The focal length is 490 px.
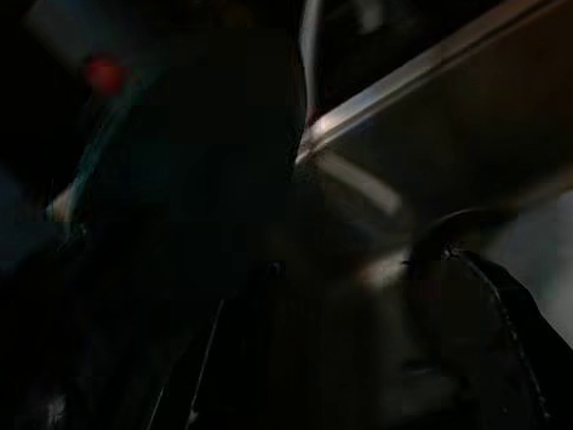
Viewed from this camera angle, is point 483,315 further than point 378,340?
No

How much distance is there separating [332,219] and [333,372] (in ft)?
0.509

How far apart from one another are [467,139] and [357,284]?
0.203 metres

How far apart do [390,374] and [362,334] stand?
0.192 ft

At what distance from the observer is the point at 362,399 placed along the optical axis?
460 millimetres

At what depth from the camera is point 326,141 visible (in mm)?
466

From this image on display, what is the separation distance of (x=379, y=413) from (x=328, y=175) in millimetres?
224

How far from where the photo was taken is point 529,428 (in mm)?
69

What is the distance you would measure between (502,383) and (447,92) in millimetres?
384

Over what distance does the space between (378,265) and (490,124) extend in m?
0.199

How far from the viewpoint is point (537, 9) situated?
36.5cm

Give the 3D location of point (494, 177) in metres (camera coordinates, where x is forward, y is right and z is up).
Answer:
(0.470, 0.205, 0.037)

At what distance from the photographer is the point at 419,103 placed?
431 mm

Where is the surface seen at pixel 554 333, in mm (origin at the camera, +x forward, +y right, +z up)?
(81, 46, -20)

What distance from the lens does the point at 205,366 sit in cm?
7.9

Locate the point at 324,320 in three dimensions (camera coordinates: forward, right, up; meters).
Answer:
(0.546, 0.042, -0.116)

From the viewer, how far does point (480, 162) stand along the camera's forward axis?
462 mm

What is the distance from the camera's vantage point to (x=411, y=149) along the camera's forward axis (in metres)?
0.462

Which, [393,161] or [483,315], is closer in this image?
[483,315]

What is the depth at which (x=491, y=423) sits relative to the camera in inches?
3.25

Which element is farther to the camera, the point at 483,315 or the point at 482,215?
the point at 482,215
